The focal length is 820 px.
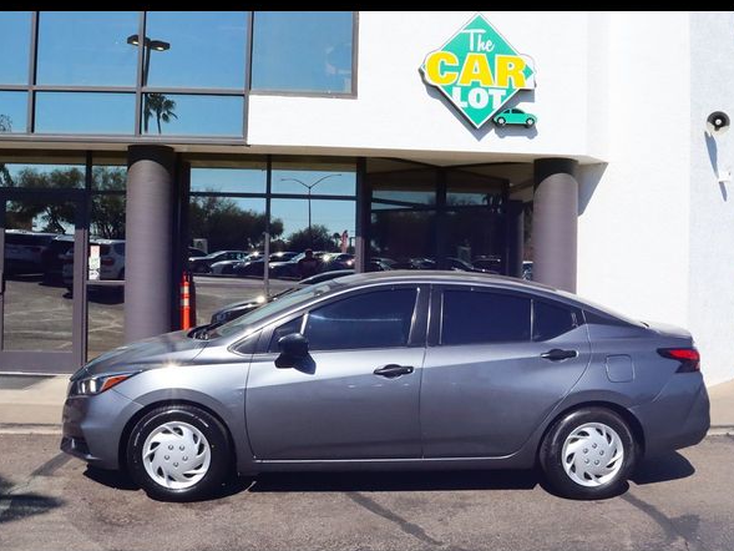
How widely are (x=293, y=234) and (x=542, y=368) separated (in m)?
5.59

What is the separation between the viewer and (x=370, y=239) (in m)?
11.3

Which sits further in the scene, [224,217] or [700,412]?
[224,217]

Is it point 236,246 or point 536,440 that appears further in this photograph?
point 236,246

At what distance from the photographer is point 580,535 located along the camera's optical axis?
16.3 feet

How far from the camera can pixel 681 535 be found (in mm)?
4999

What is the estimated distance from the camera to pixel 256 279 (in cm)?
1066

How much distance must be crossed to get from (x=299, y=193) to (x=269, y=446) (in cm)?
567

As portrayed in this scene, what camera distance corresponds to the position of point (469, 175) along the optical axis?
12.2 meters

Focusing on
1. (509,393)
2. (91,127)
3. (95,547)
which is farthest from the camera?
(91,127)

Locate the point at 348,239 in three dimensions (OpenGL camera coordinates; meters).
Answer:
(-0.25, 0.47, -10.85)

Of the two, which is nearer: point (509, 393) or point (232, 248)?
point (509, 393)

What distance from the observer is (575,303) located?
19.5ft

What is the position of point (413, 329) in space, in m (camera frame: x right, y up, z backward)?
(0.32, -0.38, -5.69)

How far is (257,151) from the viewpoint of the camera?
10374 millimetres

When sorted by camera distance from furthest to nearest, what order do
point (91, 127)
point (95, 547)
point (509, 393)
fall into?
point (91, 127) > point (509, 393) > point (95, 547)

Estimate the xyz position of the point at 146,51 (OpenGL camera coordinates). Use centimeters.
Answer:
(-267, 271, -994)

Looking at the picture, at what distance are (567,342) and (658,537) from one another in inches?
56.9

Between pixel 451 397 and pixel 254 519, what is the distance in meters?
1.52

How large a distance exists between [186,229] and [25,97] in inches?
96.9

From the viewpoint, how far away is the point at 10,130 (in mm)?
9766

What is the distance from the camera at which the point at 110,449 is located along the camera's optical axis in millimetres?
5464

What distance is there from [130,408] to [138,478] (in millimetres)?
471
